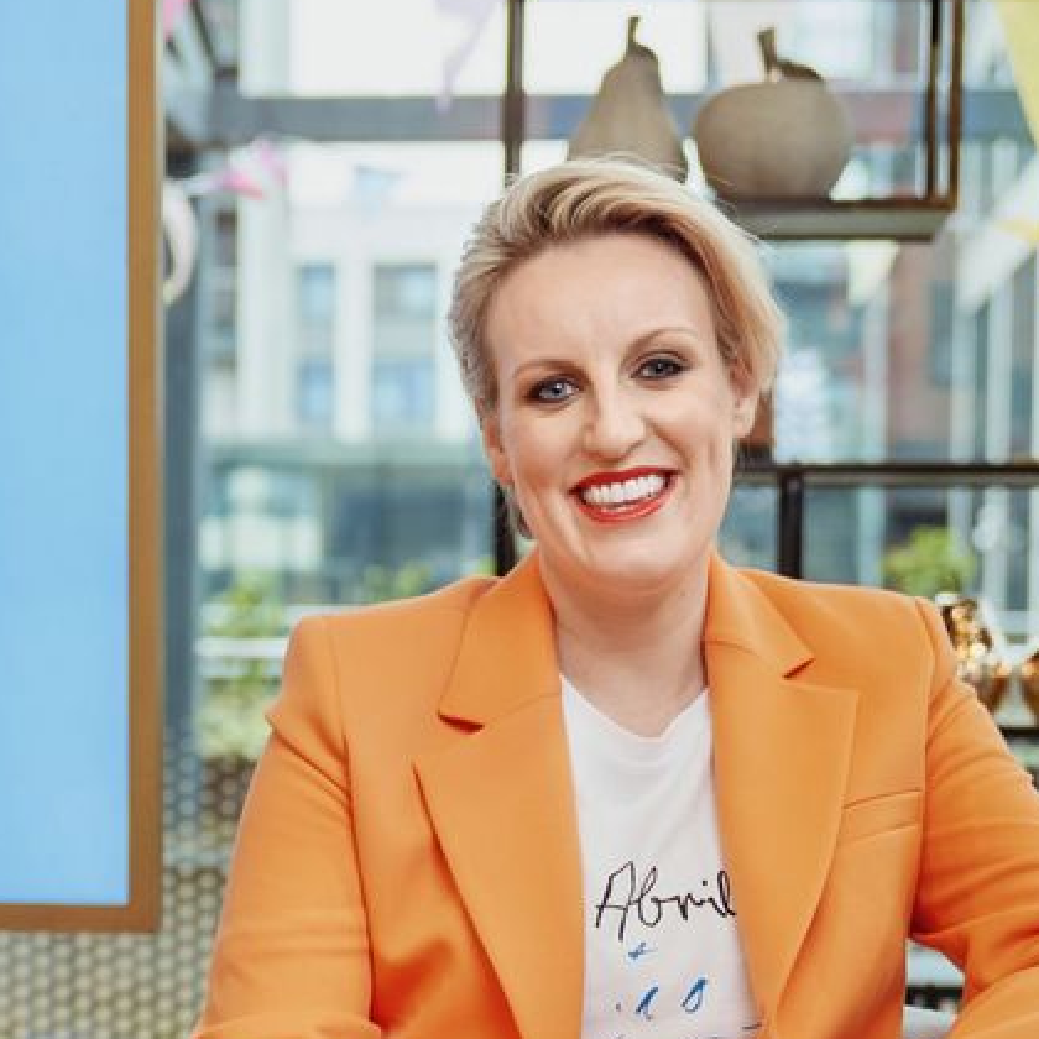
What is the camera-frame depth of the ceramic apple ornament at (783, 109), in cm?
277.7
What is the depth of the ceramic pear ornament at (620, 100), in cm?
270.7
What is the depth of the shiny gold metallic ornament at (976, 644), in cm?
280.7
